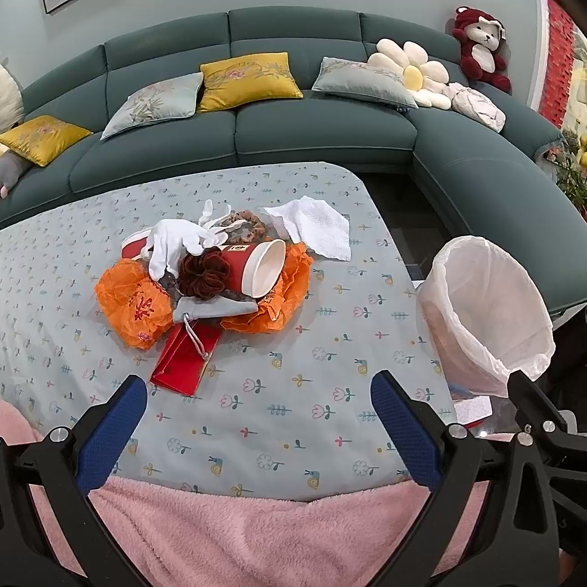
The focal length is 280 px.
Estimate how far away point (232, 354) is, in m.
0.317
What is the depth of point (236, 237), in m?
0.420
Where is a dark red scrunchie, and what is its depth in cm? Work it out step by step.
Position in the image: (206, 271)
Edges: (198, 255), (210, 298)
Size in pixels = sqrt((210 - 198)^2 + (298 - 255)^2) = 45 px
True size: about 5.7 cm
Distance from the camera = focal length * true size / size in pixels = 280 * 5.7 / 45 = 35.5 cm
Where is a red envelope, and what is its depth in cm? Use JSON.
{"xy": [188, 357], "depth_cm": 31.6}
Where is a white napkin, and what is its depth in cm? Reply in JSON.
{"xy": [317, 226], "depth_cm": 40.4}
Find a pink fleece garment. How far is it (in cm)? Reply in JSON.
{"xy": [256, 533], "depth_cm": 18.6}
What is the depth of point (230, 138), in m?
0.870
